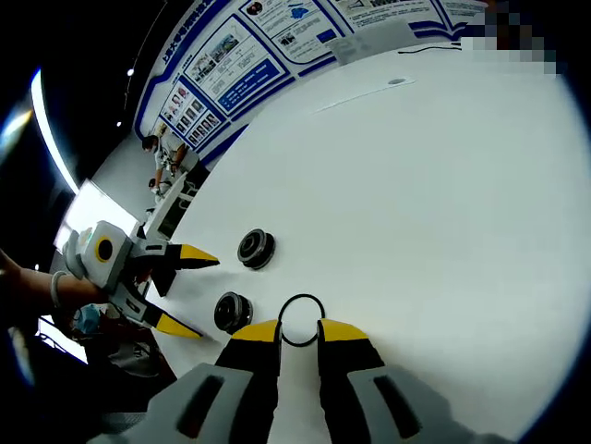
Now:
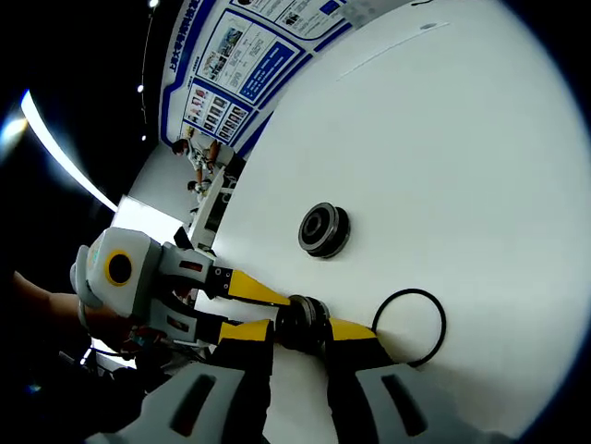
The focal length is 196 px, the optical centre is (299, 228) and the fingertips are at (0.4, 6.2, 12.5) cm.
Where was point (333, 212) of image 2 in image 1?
[263, 236]
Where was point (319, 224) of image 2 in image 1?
[252, 244]
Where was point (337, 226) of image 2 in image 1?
[264, 246]
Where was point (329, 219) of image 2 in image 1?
[259, 241]
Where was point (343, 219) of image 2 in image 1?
[269, 242]
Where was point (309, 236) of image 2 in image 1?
[245, 251]
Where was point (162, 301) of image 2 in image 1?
[126, 285]
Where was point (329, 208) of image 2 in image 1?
[261, 233]
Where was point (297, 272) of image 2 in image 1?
[233, 276]
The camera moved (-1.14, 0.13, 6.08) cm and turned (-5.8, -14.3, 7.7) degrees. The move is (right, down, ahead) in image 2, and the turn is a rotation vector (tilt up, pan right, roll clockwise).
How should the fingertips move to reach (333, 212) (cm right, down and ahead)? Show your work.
In image 1: (263, 236)
Lens distortion: small
Without the rotation = (263, 236) rotated by (5.8, 14.3, -7.7) degrees = (312, 218)
Shift in x = 312 - 333 = -21 px
Pixels from centre = 312 - 299 = 13 px
Depth = (focal length * move right - pixels from centre * move ahead) / shift = (196 * (-1.14) - 13 * 6.08) / (-21) = (-223.44 - 79.04) / (-21) = -302.48 / (-21) = 14.4 cm
Right of the camera = (x - centre x) * depth / focal length = (333 - 299) * 14.4 / 196 = 2.5 cm
Down from the camera = (y - centre y) * depth / focal length = (212 - 228) * 14.4 / 196 = -1.2 cm
Offset = (right, down, depth) - fingertips = (2.5, -1.2, 14.4) - (0.4, 6.2, 12.5) = (2.1, -7.4, 1.9) cm
If I closed now, would that point be between the fingertips? no
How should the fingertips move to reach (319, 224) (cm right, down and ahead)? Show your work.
In image 1: (252, 244)
Lens distortion: too large to triangulate
Estimated depth ~ 14.4 cm
Right of the camera = (x - centre x) * depth / focal length = (319 - 299) * 14.4 / 196 = 1.5 cm
Down from the camera = (y - centre y) * depth / focal length = (224 - 228) * 14.4 / 196 = -0.3 cm
Offset = (right, down, depth) - fingertips = (1.5, -0.3, 14.4) - (0.4, 6.2, 12.5) = (1.1, -6.5, 1.9) cm
If I closed now, would that point be between the fingertips? no
